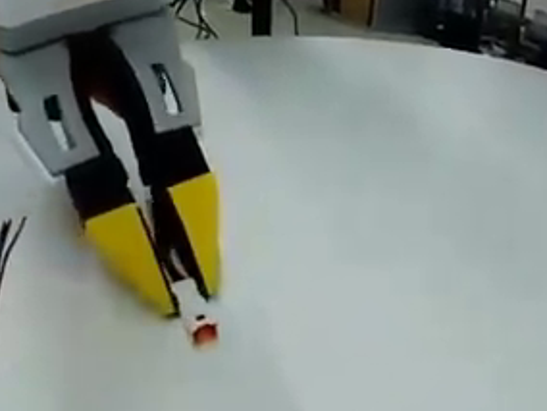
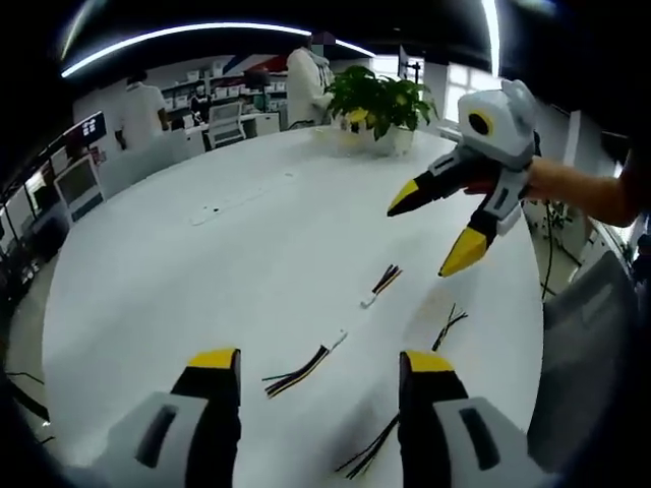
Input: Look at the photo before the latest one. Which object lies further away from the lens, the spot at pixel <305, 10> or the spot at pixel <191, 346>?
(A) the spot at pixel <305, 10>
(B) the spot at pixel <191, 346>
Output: A
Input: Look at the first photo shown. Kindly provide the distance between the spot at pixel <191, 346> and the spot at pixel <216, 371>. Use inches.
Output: 0.6 in
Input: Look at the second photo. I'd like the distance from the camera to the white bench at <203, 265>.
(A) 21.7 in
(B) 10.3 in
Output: B
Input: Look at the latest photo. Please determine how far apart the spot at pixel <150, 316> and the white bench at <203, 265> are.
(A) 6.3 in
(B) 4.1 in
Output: B
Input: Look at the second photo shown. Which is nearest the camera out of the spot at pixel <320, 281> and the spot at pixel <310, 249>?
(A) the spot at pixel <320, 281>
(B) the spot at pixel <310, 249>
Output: A
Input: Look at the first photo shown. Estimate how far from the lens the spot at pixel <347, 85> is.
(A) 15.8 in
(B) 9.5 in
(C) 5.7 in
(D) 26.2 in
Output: A
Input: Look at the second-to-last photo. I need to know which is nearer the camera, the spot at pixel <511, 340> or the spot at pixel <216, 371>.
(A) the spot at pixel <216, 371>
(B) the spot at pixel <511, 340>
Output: A
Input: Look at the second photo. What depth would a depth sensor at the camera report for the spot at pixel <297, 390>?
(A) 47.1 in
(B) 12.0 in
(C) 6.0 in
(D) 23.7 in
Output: C
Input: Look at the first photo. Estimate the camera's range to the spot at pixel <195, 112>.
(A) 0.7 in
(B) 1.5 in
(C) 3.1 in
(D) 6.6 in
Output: D
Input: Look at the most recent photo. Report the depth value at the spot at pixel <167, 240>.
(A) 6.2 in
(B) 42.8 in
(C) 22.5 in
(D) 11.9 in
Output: D
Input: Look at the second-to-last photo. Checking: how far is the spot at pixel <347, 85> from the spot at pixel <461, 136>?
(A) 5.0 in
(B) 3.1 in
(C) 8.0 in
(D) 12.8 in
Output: A
